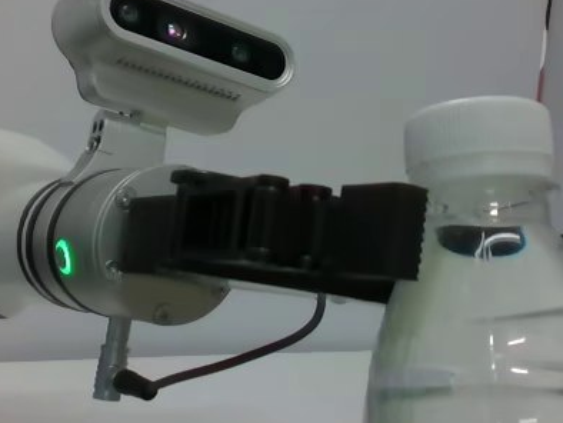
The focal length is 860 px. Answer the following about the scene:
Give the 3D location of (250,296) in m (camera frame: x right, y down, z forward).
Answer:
(-0.029, 0.081, 0.823)

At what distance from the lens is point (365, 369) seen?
2.629ft

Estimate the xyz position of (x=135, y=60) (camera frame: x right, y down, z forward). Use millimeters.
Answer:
(-56, -57, 329)

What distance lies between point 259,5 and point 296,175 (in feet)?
0.521

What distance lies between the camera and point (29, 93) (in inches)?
29.24

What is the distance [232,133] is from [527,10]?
30.8cm

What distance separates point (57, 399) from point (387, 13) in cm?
44.2

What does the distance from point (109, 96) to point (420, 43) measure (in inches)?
20.32

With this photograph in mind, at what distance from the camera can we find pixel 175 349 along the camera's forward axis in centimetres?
81.8

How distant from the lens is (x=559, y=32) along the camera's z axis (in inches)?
31.95

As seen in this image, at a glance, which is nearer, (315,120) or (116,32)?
(116,32)

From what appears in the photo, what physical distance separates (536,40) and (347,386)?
1.237ft

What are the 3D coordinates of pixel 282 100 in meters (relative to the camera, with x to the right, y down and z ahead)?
(0.001, -0.102, 0.792)

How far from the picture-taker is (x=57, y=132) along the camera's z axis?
75.5cm

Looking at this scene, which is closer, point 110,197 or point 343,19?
point 110,197

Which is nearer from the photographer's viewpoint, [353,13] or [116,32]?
[116,32]

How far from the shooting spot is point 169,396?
70.8 centimetres

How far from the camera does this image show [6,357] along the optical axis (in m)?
0.782

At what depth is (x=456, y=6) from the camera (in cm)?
80.9

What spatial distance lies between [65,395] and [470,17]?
1.624 feet

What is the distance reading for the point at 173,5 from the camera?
32.8cm
